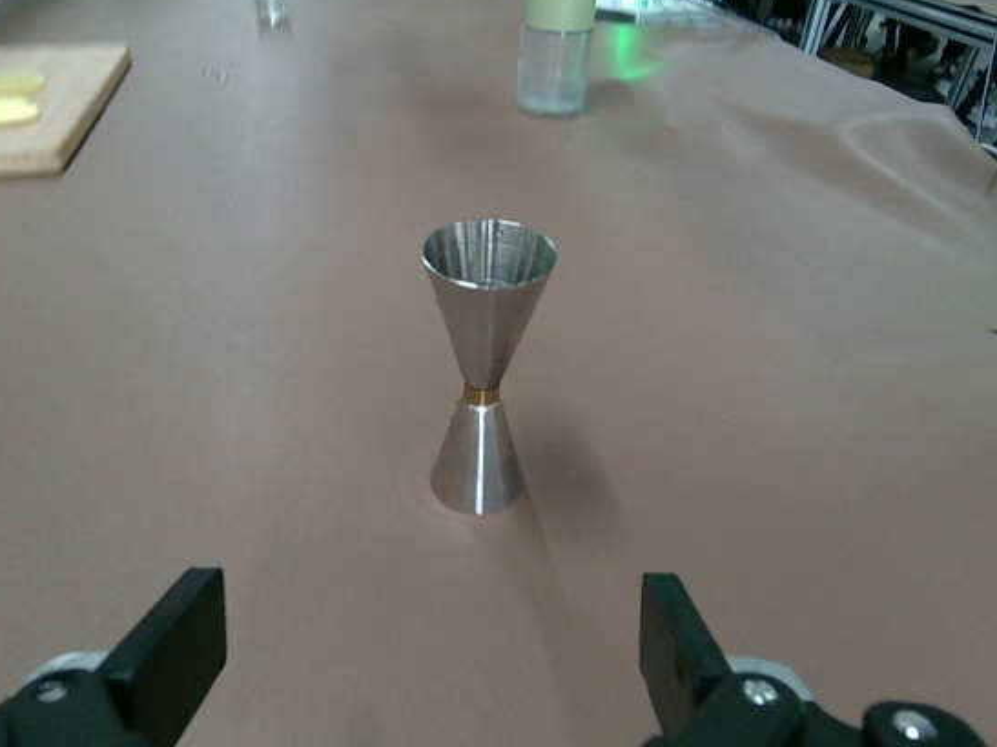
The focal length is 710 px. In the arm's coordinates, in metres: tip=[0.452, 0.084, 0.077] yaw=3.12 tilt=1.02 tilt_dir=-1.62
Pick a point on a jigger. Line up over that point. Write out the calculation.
Jigger: pixel (487, 265)
Where the gripper would land: below the image
Offset right in the image ≈ 0.014 m
Offset up in the image ≈ 0.130 m
Image right, in the arm's axes = (cos(yaw), sin(yaw)) = (cos(3.12), sin(3.12)) = (-1.000, 0.022)
Image up, in the arm's axes = (-sin(yaw), cos(yaw)) = (-0.022, -1.000)
Move = offset right · image right + offset up · image up = 0.014 · (-1.000, 0.022) + 0.130 · (-0.022, -1.000) = (-0.017, -0.130) m
Goal = tip + move = (0.452, 0.084) + (-0.017, -0.130) = (0.435, -0.046) m
Distance to move = √((-0.017)² + (-0.130)²) = 0.131 m
Lined up before moving (within 0.02 m)? 0.131 ≥ 0.02, so no
